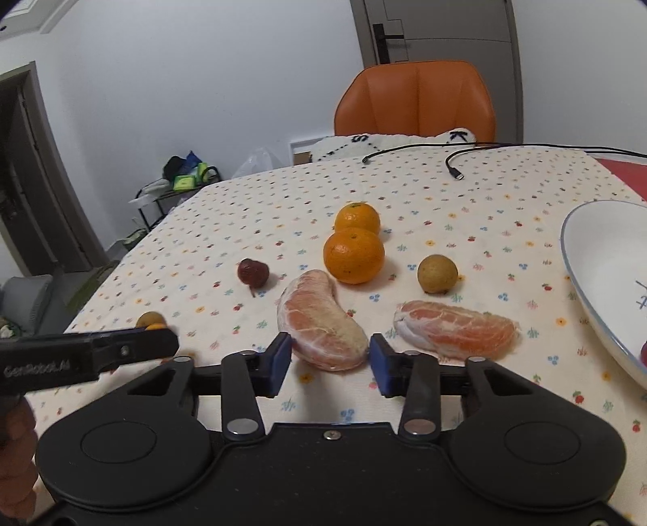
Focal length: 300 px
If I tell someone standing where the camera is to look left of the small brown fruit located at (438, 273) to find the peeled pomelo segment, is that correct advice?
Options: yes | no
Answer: yes
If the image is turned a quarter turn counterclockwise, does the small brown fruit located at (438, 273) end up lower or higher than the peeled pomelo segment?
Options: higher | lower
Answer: higher
